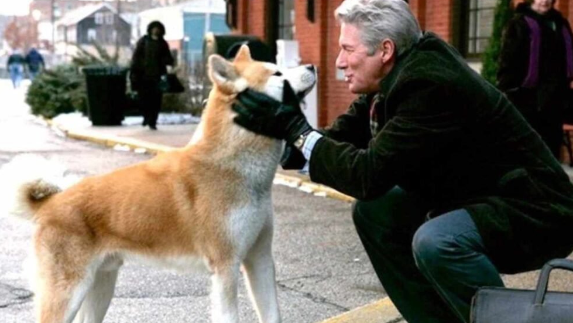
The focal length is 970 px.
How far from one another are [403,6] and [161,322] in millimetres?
2278

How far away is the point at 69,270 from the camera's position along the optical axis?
4.10 m

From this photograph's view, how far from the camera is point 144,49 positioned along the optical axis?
683 inches

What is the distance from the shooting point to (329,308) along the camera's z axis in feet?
18.0

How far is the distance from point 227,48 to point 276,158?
9218mm

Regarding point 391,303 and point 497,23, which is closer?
point 391,303

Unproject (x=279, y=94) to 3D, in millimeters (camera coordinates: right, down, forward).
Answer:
(-30, -287, 4113)

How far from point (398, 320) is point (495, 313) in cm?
178

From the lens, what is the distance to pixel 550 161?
3.96 metres

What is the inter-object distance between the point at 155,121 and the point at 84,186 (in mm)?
13674

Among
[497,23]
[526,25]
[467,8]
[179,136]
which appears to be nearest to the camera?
[526,25]

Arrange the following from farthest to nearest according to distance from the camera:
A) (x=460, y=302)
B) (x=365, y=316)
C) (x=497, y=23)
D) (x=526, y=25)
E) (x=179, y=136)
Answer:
1. (x=179, y=136)
2. (x=497, y=23)
3. (x=526, y=25)
4. (x=365, y=316)
5. (x=460, y=302)

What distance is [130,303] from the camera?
5.61 m

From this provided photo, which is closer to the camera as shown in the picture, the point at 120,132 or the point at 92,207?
the point at 92,207

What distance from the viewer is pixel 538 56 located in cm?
866

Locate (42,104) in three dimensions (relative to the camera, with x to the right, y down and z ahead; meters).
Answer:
(-5.87, -1.38, 23.23)

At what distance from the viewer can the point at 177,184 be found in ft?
14.1

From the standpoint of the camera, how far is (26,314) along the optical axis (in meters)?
5.35

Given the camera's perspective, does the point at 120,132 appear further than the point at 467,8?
Yes

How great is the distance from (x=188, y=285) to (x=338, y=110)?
30.9ft

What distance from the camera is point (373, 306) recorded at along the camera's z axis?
17.4 ft

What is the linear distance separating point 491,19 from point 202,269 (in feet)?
29.5

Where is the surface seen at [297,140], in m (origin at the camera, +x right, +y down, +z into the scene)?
(0.04, -0.08, 3.94)
